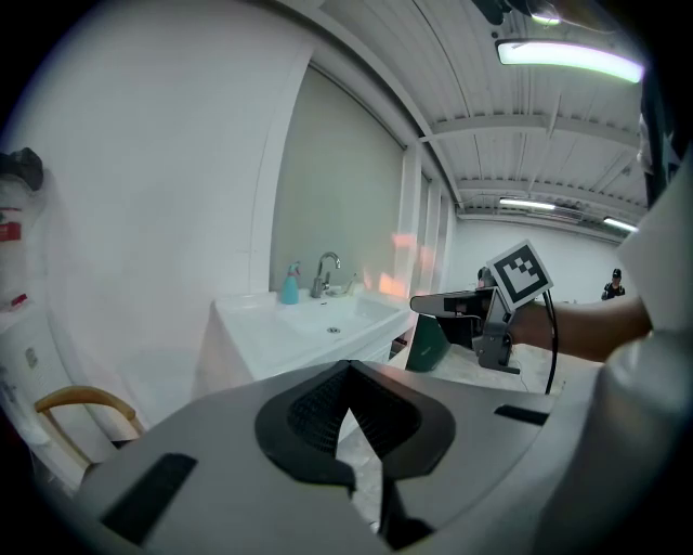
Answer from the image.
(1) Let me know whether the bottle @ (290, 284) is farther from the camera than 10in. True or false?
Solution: true
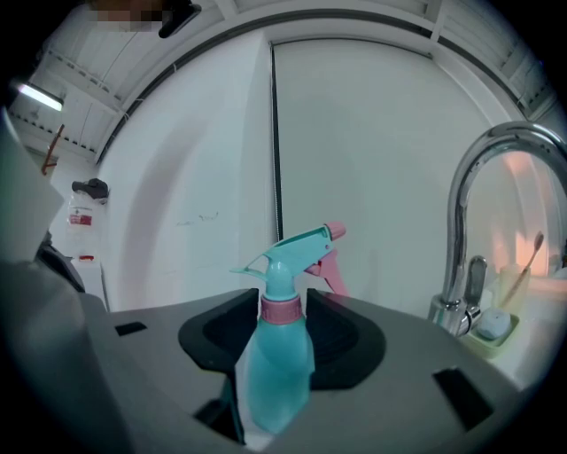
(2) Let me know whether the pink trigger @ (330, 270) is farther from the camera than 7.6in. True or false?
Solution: false
